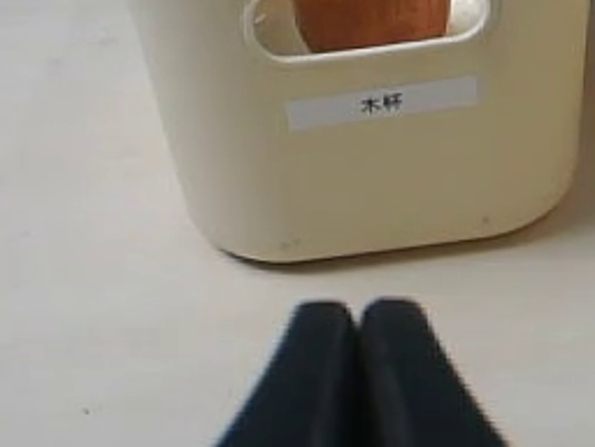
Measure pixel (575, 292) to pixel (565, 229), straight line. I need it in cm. roughly 3.7 centimetres
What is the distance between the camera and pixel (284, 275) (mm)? roughly 462 millimetres
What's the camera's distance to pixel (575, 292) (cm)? roughly 43.0 centimetres
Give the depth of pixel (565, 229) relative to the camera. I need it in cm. roughly 45.9 centimetres
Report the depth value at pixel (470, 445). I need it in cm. roughly 8.9 centimetres
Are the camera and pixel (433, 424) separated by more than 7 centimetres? yes
